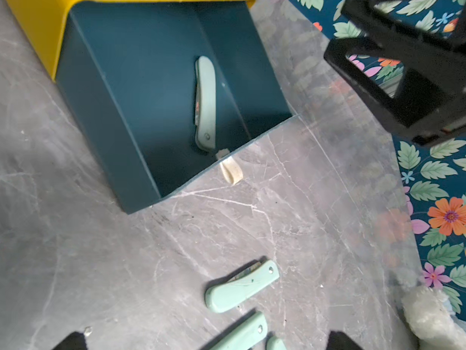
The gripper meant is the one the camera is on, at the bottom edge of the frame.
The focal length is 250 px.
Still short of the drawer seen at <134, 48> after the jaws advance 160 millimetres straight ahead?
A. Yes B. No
A
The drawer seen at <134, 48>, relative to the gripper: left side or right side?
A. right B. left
B
